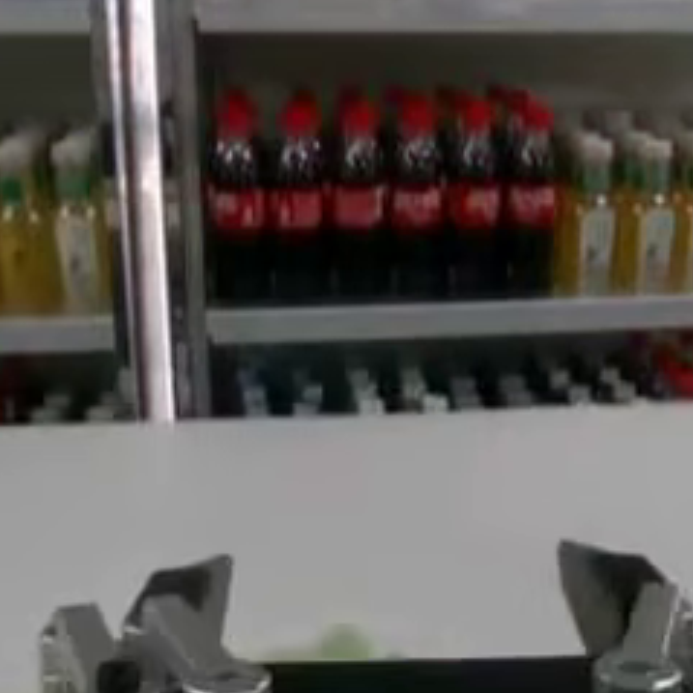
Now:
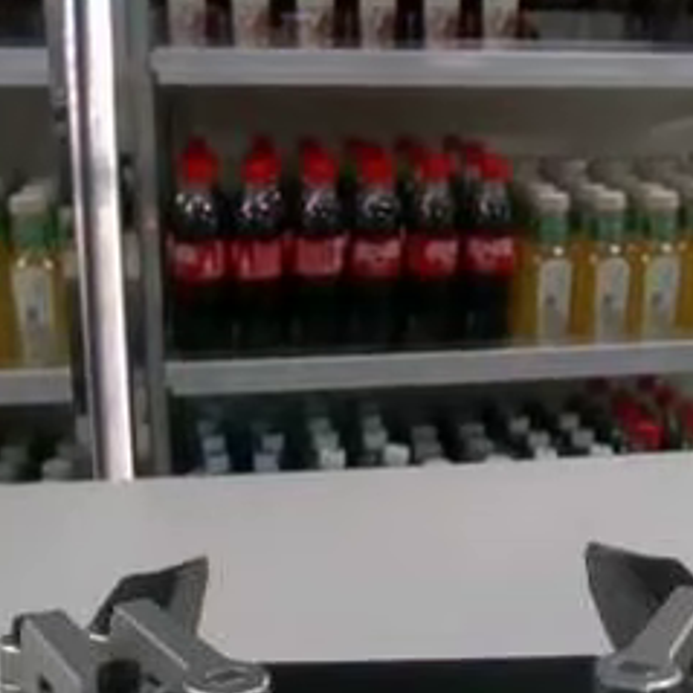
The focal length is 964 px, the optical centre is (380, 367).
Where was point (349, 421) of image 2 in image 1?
[389, 372]
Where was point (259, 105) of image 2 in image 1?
[300, 54]
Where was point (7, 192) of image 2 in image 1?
[50, 141]
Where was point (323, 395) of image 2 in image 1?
[363, 346]
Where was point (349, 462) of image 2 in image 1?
[388, 411]
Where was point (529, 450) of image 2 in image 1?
[569, 402]
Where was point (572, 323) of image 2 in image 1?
[614, 275]
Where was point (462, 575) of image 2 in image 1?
[494, 517]
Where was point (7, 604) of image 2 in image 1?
[47, 538]
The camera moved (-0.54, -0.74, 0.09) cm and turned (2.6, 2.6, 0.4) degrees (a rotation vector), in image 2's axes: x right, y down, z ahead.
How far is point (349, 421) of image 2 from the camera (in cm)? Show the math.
Match in image 1: (389, 372)
Lens distortion: small
Corrected for the turn = (389, 372) rotated by (-2.6, -2.6, -0.4) degrees = (345, 416)
Parallax in y = 416 - 421 = -5 px, too small to triangulate
Estimated depth ≈ 135.8 cm
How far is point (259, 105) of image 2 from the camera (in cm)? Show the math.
Match in image 1: (300, 54)
Lens distortion: small
Corrected for the turn = (300, 54) rotated by (-2.6, -2.6, -0.4) degrees = (255, 101)
Parallax in x = 255 - 259 = -4 px, too small to triangulate
Estimated depth ≈ 138.7 cm
